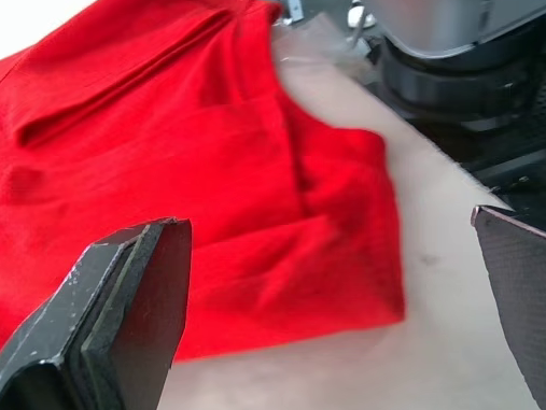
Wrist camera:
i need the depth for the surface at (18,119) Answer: Its depth is about 223 mm.
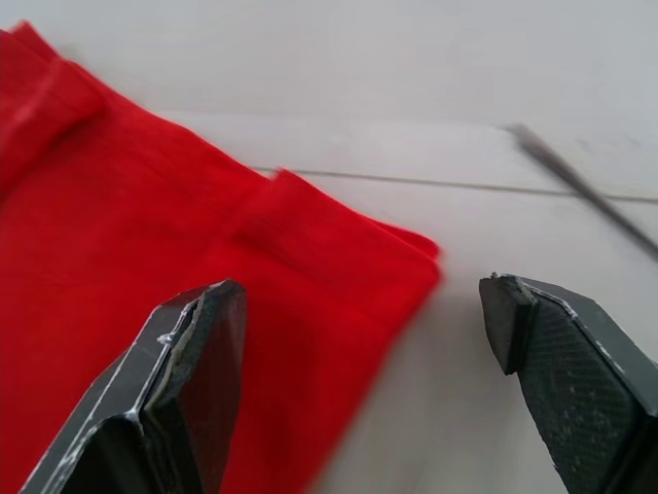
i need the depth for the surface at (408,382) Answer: Its depth is about 97 mm.
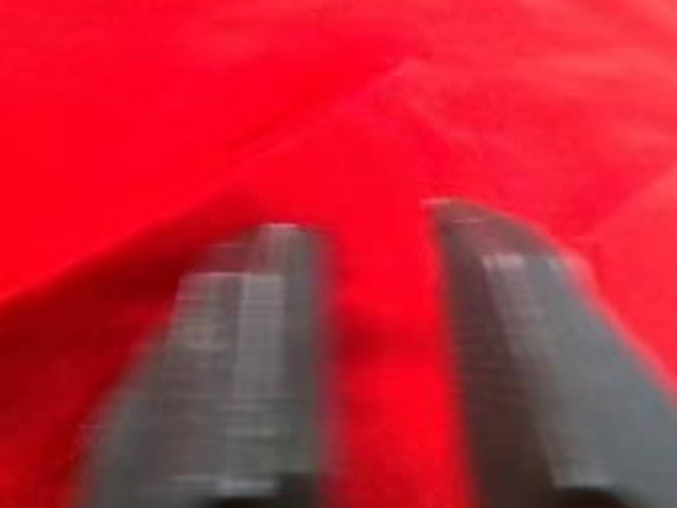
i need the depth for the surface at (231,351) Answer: Its depth is about 67 mm.
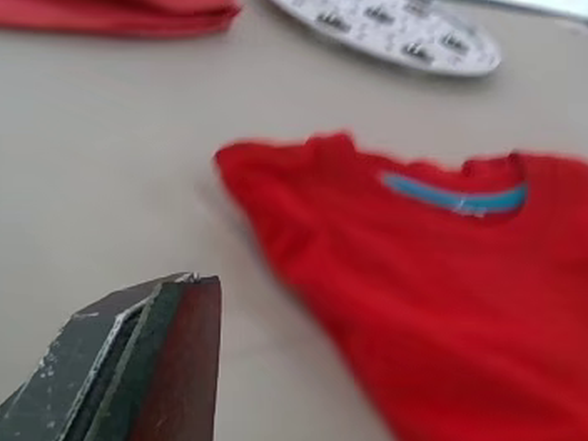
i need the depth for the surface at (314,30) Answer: Its depth is about 551 mm.
